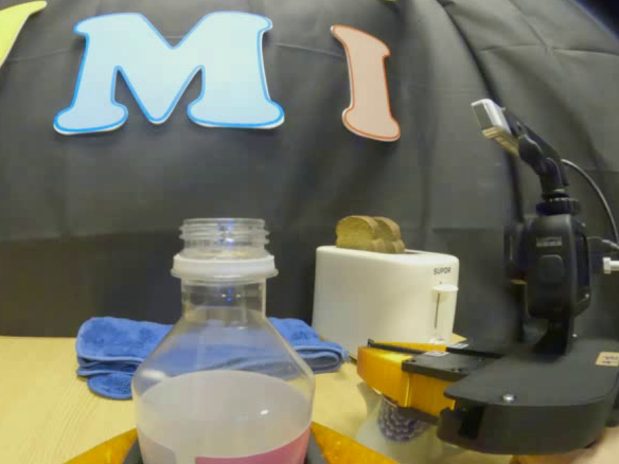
Depth estimate for the surface at 202,281, please. (in cm) No need to be exact. Return JSON.
=> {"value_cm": 9}
distance camera the surface at 215,189
(in cm) No need to be exact. Return JSON.
=> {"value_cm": 50}
Need to know how much deeper the surface at 120,86 is than the surface at 267,381. (in cm) No need to be exact. Return JSON.
=> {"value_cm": 36}
When you look at this picture and think about how far things are from the camera, which would you say is nearer, the surface at 120,132 or the surface at 276,435? Return JSON.
=> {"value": "surface at 276,435"}
Need depth of the surface at 439,268 from the camera. (in cm) No need to be exact. Return JSON.
=> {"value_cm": 41}
